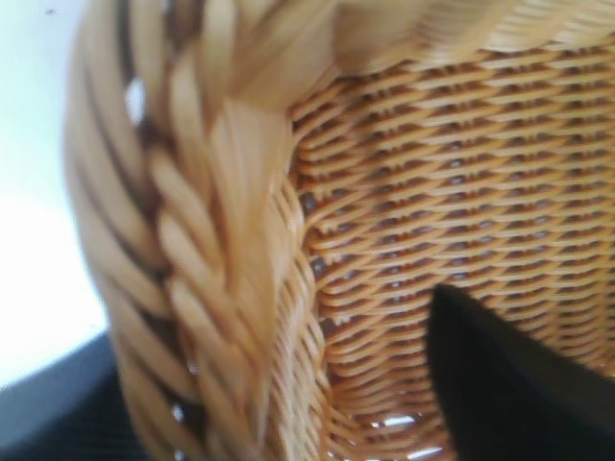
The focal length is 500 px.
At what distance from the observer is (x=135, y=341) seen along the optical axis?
0.076 m

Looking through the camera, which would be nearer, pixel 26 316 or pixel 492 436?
pixel 492 436

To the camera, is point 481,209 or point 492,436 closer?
point 492,436

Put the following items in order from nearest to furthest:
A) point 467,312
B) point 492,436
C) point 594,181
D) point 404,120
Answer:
point 492,436, point 467,312, point 404,120, point 594,181

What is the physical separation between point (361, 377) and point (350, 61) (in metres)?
0.101

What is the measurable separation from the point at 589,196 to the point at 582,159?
0.013m

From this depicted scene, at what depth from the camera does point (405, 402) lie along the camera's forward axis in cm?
17.3

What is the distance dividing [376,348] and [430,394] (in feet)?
0.096

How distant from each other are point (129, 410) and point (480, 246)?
118 millimetres

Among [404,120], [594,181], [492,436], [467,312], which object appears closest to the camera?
[492,436]

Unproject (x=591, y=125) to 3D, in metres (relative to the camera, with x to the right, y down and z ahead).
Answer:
(0.087, -0.029, 0.157)

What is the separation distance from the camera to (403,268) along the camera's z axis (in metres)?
0.156

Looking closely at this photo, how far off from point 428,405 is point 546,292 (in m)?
0.057

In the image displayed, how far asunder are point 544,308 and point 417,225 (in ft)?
0.198

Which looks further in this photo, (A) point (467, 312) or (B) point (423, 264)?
(B) point (423, 264)

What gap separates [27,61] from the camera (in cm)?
13.5

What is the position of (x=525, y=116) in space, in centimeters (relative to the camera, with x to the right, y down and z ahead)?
(6.4, -3.0, 15.1)

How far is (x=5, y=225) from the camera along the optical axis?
0.147 metres

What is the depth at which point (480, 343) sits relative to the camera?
0.090 metres

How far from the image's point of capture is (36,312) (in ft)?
0.516

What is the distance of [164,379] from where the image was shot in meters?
0.078

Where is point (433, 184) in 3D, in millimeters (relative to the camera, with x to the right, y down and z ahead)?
(36, -10, 150)

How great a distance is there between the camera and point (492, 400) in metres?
0.082
